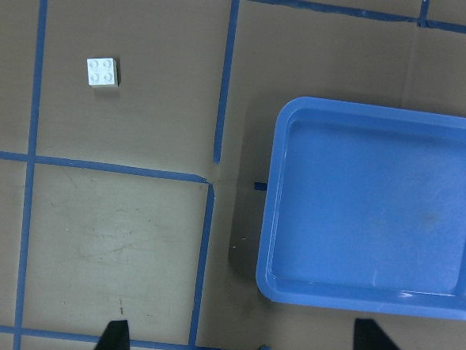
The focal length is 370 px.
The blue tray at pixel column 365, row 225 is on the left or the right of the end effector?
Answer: Right.
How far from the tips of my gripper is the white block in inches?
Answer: 15.7 inches.
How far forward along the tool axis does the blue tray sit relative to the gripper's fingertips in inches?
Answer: 13.5 inches.
